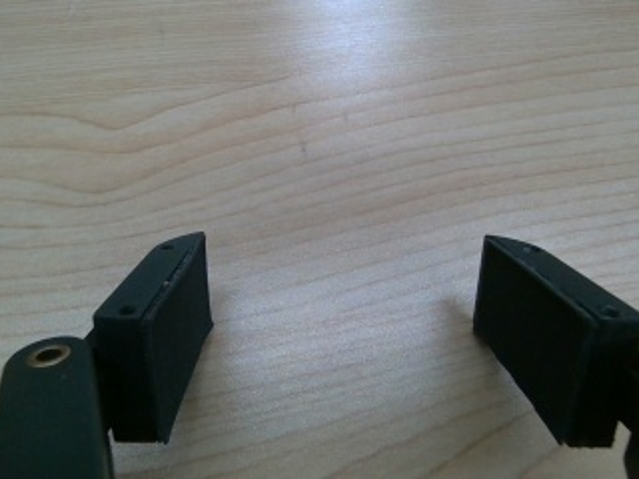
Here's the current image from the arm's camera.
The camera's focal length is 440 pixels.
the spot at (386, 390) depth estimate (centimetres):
9.9
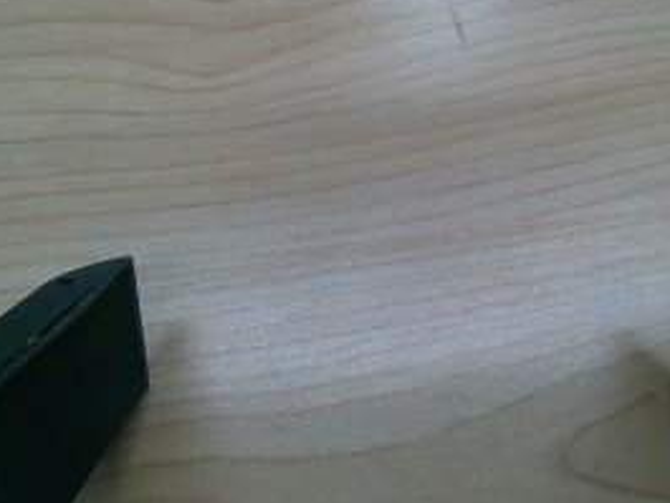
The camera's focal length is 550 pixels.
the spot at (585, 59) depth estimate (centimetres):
12.7
